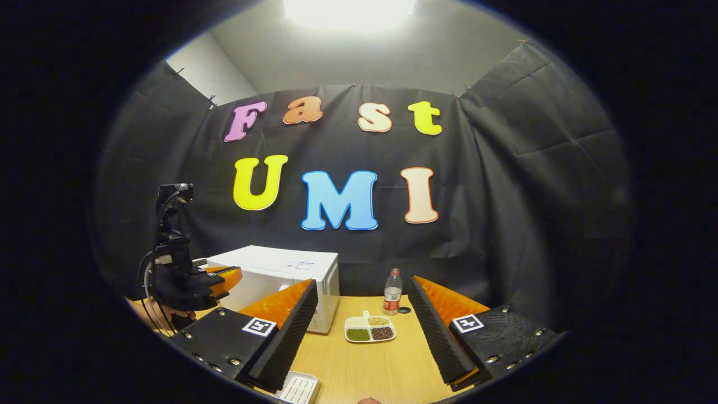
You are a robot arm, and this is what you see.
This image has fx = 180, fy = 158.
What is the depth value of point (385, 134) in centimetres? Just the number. 87.6
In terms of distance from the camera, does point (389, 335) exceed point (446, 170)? No.
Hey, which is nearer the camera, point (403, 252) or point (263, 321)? point (263, 321)
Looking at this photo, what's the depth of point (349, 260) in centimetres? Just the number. 78.8
